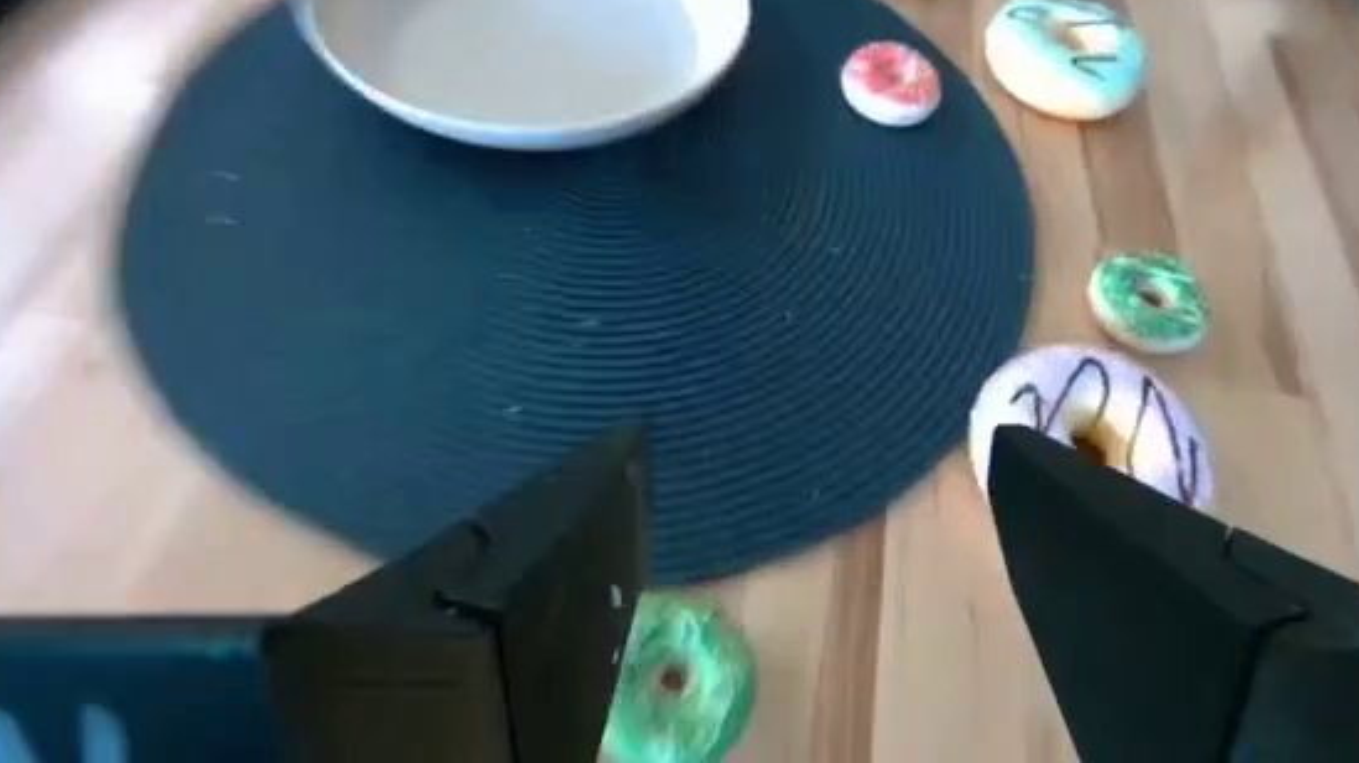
What does the small green donut at (1147, 296) measure across? I need it in meters.
Answer:
approx. 0.048 m
Which is the more faraway one, the pale turquoise-iced donut at (1065, 48) or the small green donut at (1147, 296)?
Answer:
the pale turquoise-iced donut
